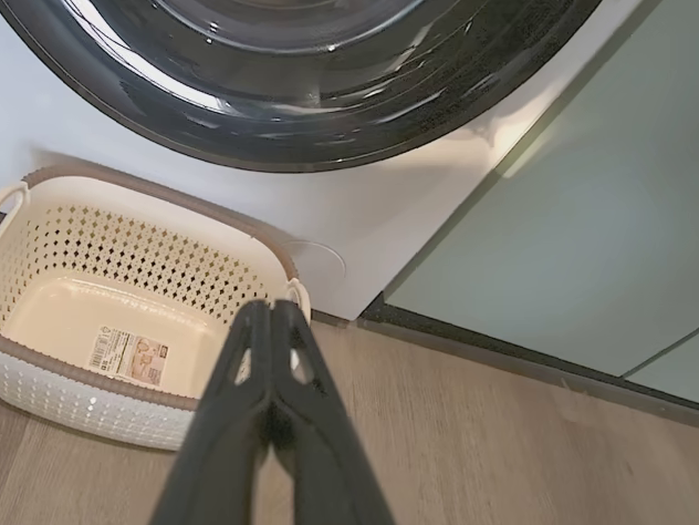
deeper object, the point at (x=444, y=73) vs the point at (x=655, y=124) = the point at (x=655, y=124)
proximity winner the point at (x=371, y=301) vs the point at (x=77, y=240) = the point at (x=77, y=240)
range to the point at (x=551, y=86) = 482 millimetres
